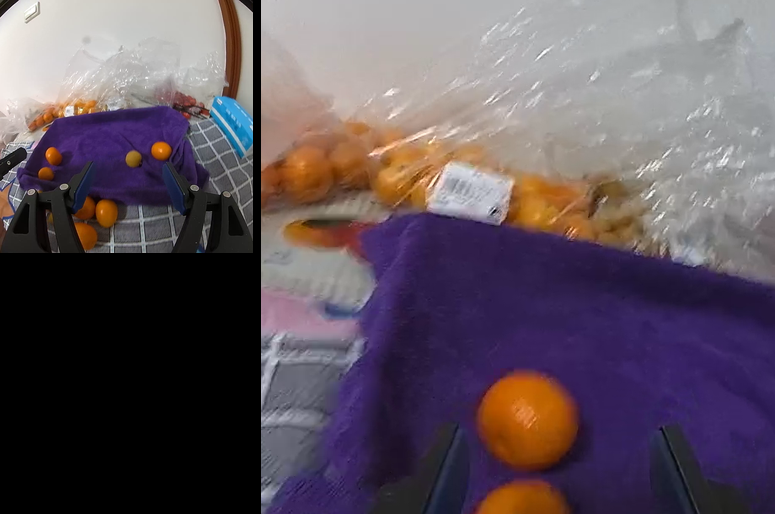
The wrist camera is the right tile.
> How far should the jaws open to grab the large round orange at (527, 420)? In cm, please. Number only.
4
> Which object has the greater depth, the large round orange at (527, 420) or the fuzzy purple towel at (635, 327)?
fuzzy purple towel
